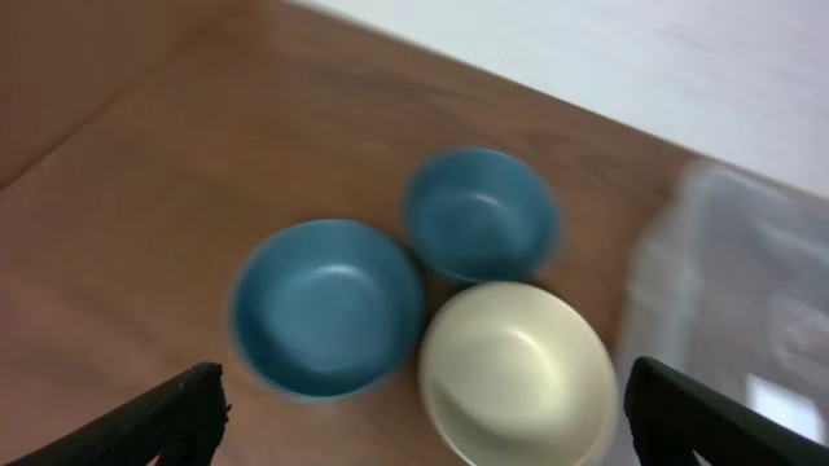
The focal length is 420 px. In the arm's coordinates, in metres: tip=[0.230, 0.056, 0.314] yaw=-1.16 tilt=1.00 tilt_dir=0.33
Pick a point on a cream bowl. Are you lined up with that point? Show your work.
Cream bowl: pixel (516, 368)
Spot straight below the gripper: (365, 455)
Error right in the picture ≈ 0.145 m
Error up in the picture ≈ 0.081 m
Picture right, in the arm's axes = (cos(yaw), sin(yaw)) = (cos(-1.16), sin(-1.16)) = (0.399, -0.917)
Picture up, in the arm's axes = (-sin(yaw), cos(yaw)) = (0.917, 0.399)
Move = error right × picture right + error up × picture up = 0.145 × (0.399, -0.917) + 0.081 × (0.917, 0.399) = (0.132, -0.101) m
Goal = tip + move = (0.230, 0.056) + (0.132, -0.101) = (0.362, -0.045) m
Length of the move = √(0.132² + (-0.101)²) = 0.166 m
Lined up (within 0.02 m)? 0.166 ≥ 0.02, so no
